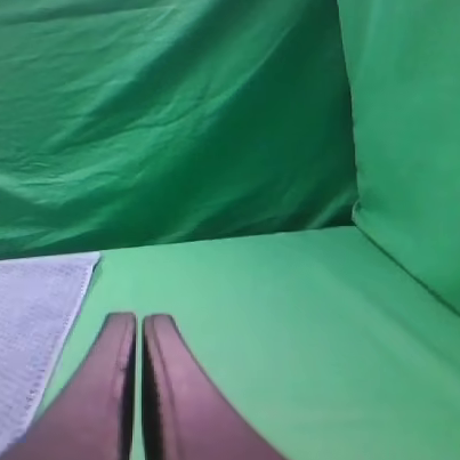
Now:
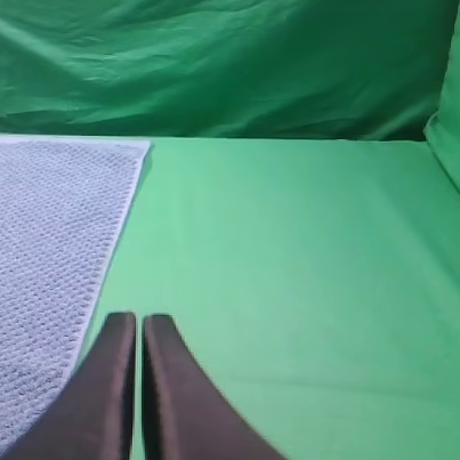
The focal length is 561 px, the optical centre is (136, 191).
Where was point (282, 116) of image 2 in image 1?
[222, 219]
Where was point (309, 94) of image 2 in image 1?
[243, 195]
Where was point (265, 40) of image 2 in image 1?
[194, 149]
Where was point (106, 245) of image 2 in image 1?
[56, 338]
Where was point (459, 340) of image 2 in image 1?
[410, 372]
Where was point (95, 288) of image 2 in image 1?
[44, 375]
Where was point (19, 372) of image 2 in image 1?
out of view
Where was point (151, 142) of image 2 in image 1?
[101, 253]
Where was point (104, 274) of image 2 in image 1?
[54, 362]
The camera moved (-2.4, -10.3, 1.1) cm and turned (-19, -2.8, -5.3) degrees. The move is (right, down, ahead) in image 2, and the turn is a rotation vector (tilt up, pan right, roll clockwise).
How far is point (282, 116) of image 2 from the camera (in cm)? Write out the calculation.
Same point in image 1: (222, 219)
Lens distortion: small
With the camera's turn undone = (222, 219) rotated by (19, 2.8, 5.3) degrees = (260, 38)
Shift in y = 38 - 116 = -78 px
Pixels from centre = 38 - 191 = -153 px
Depth = (focal length * move down - pixels from centre * move ahead) / shift = (561 * (-10.3) - (-153) * 1.1) / (-78) = (-5778.3 - (-168.3)) / (-78) = -5610 / (-78) = 71.9 cm
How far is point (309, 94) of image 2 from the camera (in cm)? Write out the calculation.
Same point in image 1: (243, 195)
Lens distortion: small
With the camera's turn undone = (243, 195) rotated by (19, 2.8, 5.3) degrees = (286, 14)
Shift in y = 14 - 94 = -80 px
Pixels from centre = 14 - 191 = -177 px
Depth = (focal length * move down - pixels from centre * move ahead) / shift = (561 * (-10.3) - (-177) * 1.1) / (-80) = (-5778.3 - (-194.7)) / (-80) = -5583.6 / (-80) = 69.8 cm
